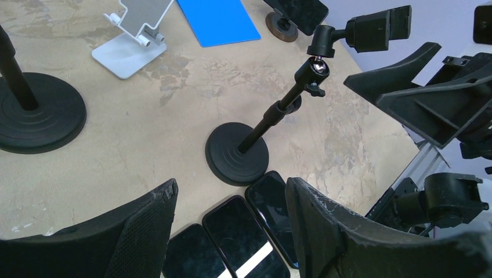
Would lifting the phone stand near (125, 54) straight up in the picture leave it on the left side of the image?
Yes

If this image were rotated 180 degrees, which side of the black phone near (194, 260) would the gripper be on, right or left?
Left

